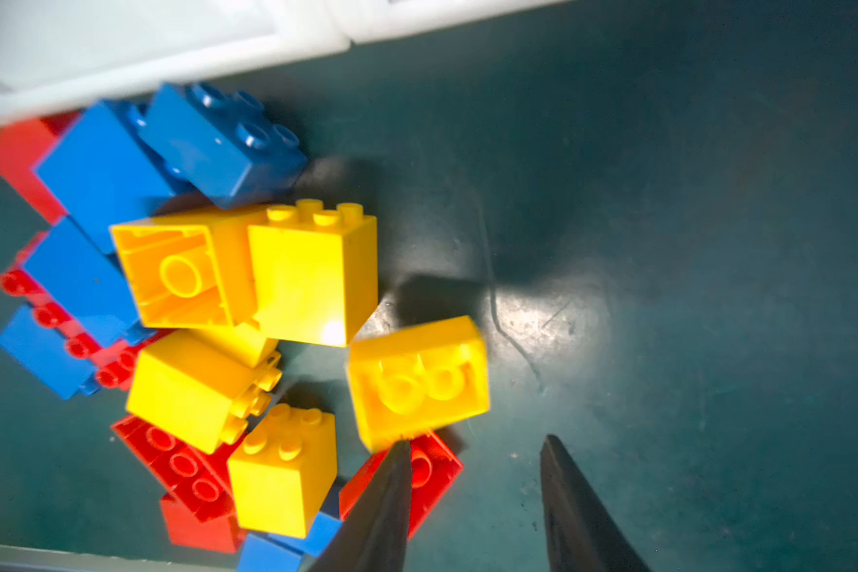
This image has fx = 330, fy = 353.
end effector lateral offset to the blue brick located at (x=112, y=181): Left 4.6 in
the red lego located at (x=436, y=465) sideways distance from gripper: Left 0.6 in
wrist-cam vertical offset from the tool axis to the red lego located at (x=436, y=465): Down 2.5 in
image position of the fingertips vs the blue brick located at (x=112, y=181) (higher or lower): Lower
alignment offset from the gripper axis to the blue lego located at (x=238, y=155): Left 2.8 in, up 2.9 in
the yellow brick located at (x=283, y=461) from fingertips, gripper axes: Left 3.1 in, down 1.8 in, forward 1.3 in
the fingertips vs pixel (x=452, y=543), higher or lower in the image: Higher
